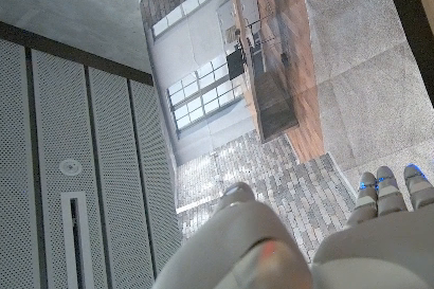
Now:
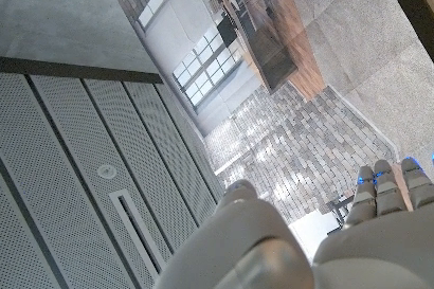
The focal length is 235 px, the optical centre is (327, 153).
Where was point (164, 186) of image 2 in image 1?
[130, 199]
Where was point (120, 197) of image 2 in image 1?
[73, 199]
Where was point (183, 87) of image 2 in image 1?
[173, 106]
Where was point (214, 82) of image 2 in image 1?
[206, 110]
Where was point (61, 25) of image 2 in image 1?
[82, 12]
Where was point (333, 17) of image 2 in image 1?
[350, 83]
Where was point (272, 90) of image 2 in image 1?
[265, 139]
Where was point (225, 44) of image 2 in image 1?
[230, 77]
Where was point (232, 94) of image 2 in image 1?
[221, 130]
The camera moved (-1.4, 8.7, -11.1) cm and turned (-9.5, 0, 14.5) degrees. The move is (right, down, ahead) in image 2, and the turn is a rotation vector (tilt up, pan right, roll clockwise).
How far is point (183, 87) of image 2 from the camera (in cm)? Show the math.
Same point in image 1: (173, 106)
Lens distortion: small, but non-square pixels can throw off triangulation
Depth by eye ≈ 86.4 cm
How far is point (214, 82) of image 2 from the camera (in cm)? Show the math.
Same point in image 1: (206, 110)
Lens distortion: small, but non-square pixels can throw off triangulation
Depth by eye ≈ 81.6 cm
